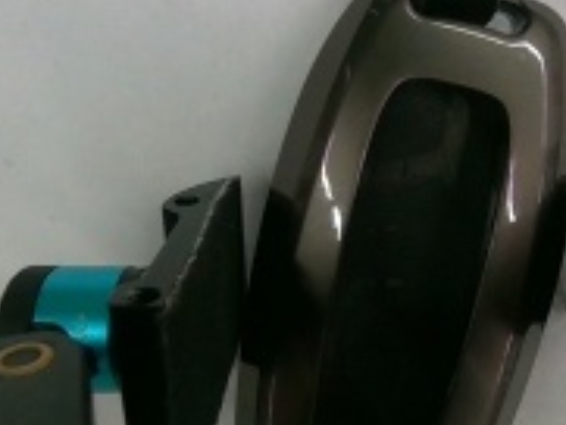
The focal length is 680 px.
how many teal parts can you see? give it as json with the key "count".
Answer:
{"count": 1}
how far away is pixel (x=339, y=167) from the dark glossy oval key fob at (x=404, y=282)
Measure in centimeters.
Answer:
1.6 cm
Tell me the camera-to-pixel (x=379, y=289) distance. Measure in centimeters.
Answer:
8.2 cm
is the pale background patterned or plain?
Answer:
it looks plain, with no clear pattern on it.
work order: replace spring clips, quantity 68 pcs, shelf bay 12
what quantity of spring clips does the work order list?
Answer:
the work order lists 68 pcs of spring clips.
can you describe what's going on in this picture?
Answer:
a shiny oval object with a metallic frame and a dark centre takes up the right side, and it looks like a key fob. a black gripper part with a teal piece behind it comes in from the lower left. everything is seen against a plain light grey background.
